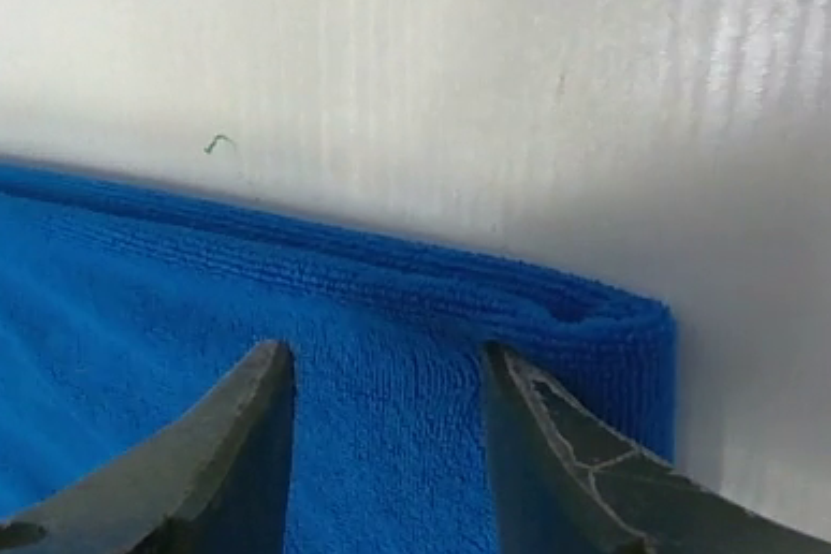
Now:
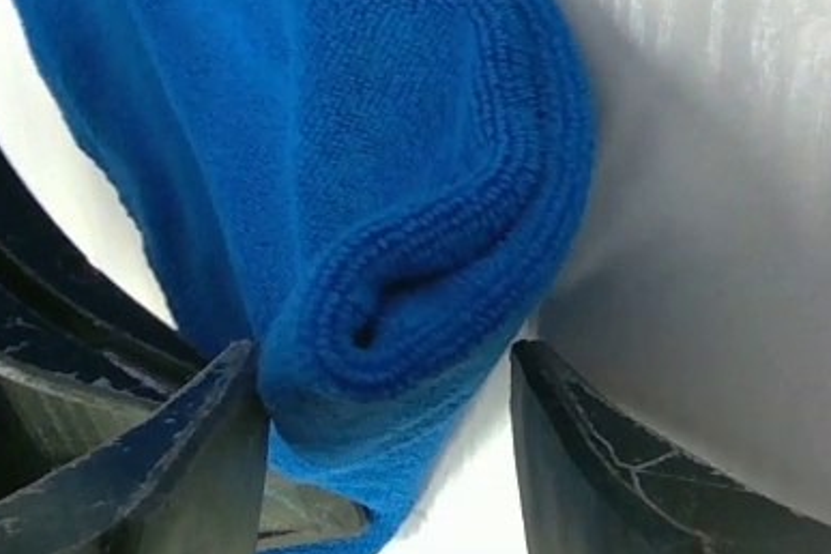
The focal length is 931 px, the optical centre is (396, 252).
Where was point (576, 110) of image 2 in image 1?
moved
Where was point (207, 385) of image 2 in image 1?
on the gripper
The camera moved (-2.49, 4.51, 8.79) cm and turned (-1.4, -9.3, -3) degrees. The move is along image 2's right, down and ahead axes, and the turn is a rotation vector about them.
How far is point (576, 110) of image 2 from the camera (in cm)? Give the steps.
Same point in image 1: it moved, so can't triangulate
Estimated depth ≈ 12.1 cm
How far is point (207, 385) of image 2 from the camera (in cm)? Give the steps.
Same point in image 1: it moves with the camera, so can't triangulate
Estimated depth ≈ 11.9 cm
